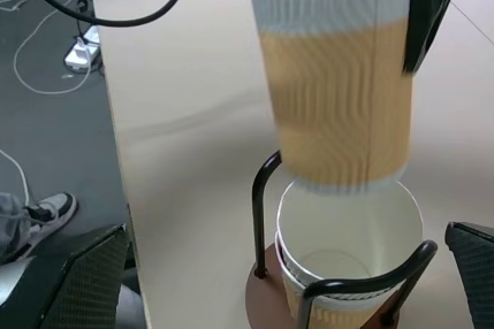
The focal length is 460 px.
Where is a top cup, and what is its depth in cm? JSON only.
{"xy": [331, 15], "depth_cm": 15.0}
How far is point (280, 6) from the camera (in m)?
0.15
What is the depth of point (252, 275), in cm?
32.2
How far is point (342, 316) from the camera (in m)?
0.24
